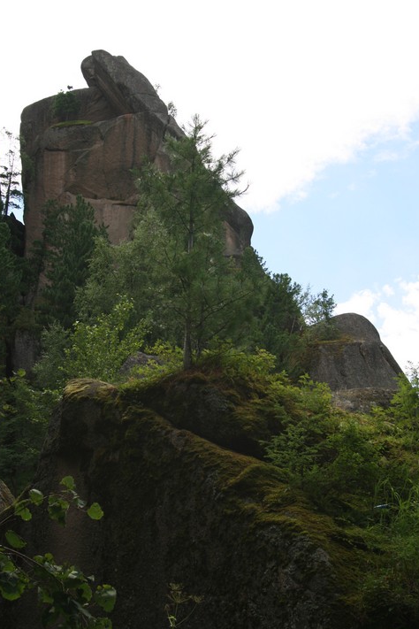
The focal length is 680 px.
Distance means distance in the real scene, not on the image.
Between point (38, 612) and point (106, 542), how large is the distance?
4.32 feet

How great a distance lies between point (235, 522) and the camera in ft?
24.9

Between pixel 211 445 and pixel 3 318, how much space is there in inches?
936

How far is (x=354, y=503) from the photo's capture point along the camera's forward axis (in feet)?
25.9

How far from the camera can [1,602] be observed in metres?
9.10

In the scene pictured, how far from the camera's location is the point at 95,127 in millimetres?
46285

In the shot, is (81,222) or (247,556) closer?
(247,556)

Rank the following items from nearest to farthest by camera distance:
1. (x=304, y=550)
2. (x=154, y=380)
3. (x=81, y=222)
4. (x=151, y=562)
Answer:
(x=304, y=550) < (x=151, y=562) < (x=154, y=380) < (x=81, y=222)

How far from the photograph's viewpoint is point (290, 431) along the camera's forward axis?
8769 mm

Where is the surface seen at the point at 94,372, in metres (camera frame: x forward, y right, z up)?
(19.95, -3.36, -1.70)

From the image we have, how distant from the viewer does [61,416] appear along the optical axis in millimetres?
10264

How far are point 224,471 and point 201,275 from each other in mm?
3407

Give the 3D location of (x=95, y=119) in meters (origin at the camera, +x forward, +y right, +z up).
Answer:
(48.22, -8.02, 13.73)

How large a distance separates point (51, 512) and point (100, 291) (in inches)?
1005

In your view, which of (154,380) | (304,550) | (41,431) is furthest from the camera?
(41,431)

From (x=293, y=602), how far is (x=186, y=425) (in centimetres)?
327

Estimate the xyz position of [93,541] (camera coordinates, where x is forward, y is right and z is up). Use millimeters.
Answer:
(8831, -1497, -2927)

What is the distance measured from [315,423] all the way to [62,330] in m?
18.2

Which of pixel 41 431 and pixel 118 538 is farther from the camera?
pixel 41 431

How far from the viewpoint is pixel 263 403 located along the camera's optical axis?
9.67 metres

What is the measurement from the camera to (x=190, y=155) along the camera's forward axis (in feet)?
38.2

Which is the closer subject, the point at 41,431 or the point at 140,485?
the point at 140,485

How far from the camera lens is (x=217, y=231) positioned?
1180 cm
